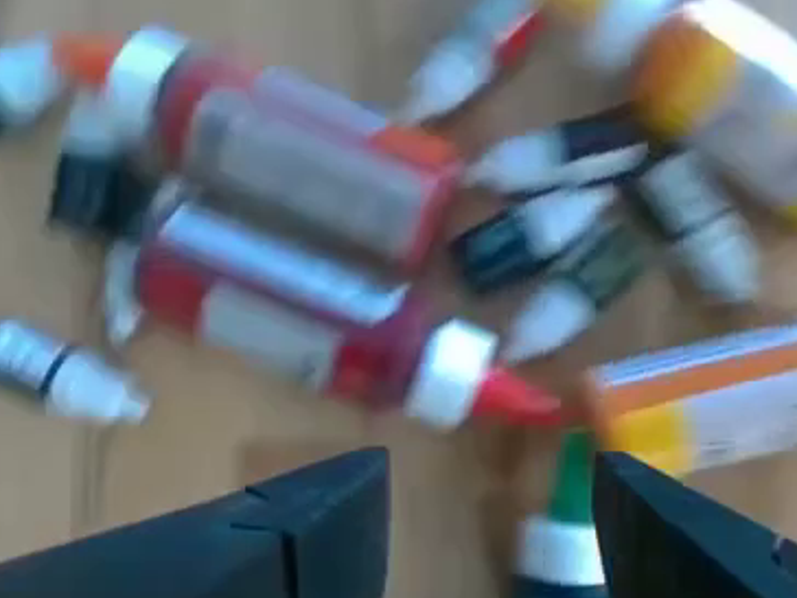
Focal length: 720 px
Operator: Does the orange bottle @ [749, 395] lie left or right of the jaws?
Robot: right
Operator: Does the green-capped bottle @ [561, 585] lie left or right of the jaws?
Robot: right
